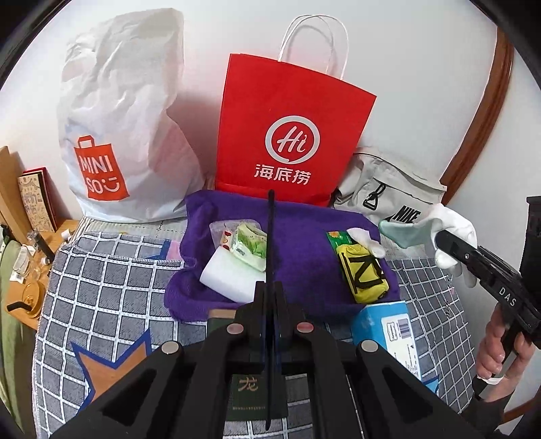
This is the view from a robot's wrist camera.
the surface at <355, 252> depth beyond the surface at <255, 315>	24.7 cm.
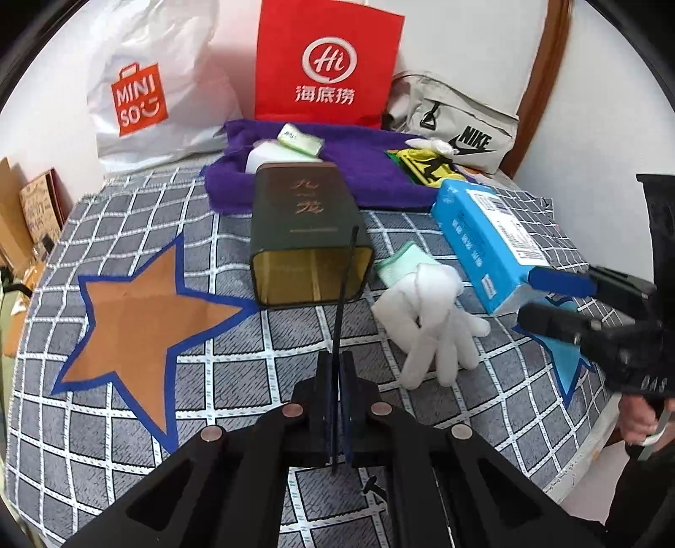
the surface at <376, 180> depth beyond the surface at <311, 194>	8.3 cm.
